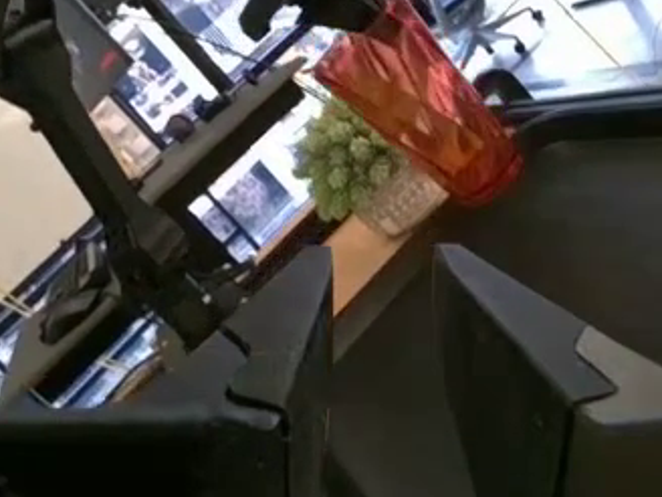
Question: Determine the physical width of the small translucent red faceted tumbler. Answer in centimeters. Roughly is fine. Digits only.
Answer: 7

